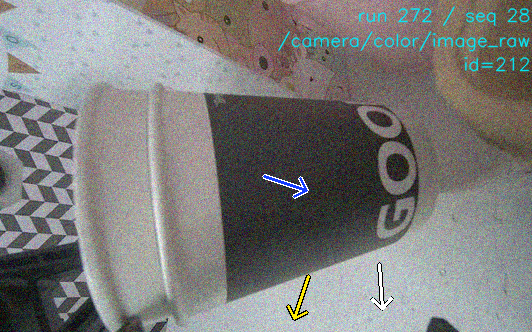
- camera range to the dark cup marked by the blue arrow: 10.0 centimeters
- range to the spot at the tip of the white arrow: 18.6 centimeters
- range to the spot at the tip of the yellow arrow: 25.5 centimeters
